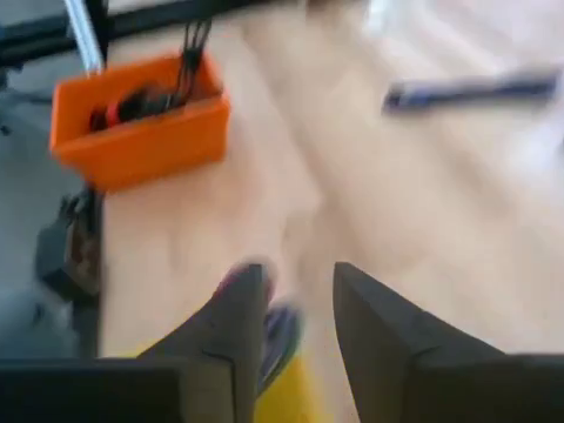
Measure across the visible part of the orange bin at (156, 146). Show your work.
Real size ≈ 15.2 cm
Edge pixels: (49, 146), (227, 97)
Size in the image = √((227 − 49)² + (146 − 97)²) = 185 px
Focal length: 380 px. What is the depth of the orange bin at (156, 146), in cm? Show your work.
Distance from the camera = focal length × real size / size in the image = 380 × 15.2 / 185 = 31.2 cm
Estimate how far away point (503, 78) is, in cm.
40.8
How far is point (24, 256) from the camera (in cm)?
143.4
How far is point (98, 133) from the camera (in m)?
0.372
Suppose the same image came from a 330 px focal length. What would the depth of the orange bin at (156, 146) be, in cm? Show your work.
Distance from the camera = focal length × real size / size in the image = 330 × 15.2 / 185 = 27.1 cm
